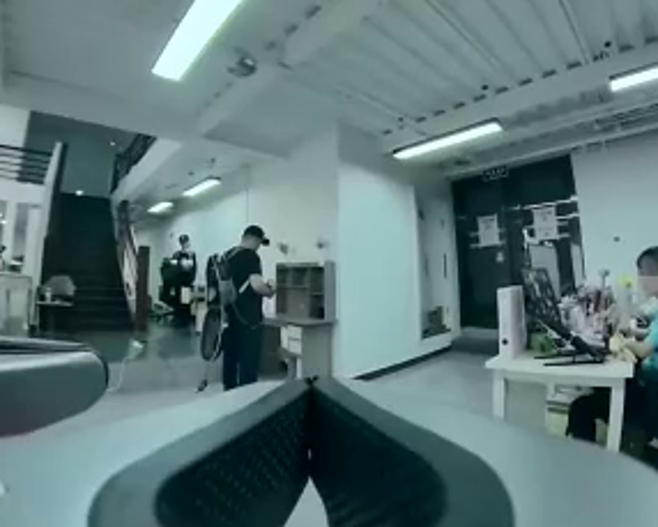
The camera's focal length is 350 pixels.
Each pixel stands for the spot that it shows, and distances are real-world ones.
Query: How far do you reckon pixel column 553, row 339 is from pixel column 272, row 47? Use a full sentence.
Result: The straight-line distance between pixel column 553, row 339 and pixel column 272, row 47 is 2.61 m.
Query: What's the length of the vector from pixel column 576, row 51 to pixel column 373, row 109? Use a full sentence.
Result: The actual distance between pixel column 576, row 51 and pixel column 373, row 109 is close to 1.96 m.
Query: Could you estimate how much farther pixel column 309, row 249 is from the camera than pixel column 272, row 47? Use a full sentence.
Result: Subtracting the depth of pixel column 272, row 47 from that of pixel column 309, row 249 gives 1.54 m.
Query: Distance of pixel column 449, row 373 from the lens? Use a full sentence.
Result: The photo places pixel column 449, row 373 at a depth of 3.86 m.
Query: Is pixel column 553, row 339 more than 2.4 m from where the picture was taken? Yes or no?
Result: no
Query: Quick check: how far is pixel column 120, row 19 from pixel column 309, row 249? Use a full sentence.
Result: The actual distance between pixel column 120, row 19 and pixel column 309, row 249 is close to 2.80 m.
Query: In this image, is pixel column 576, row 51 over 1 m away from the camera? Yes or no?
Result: yes
